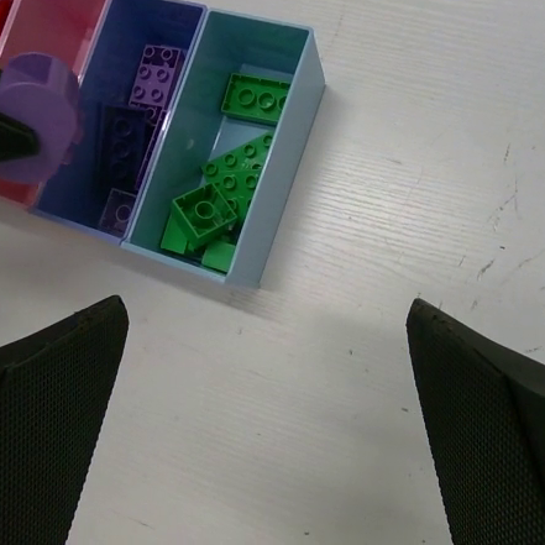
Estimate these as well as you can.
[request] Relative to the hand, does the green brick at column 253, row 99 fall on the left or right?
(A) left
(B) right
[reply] A
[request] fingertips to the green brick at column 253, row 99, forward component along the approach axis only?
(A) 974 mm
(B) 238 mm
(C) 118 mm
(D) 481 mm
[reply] B
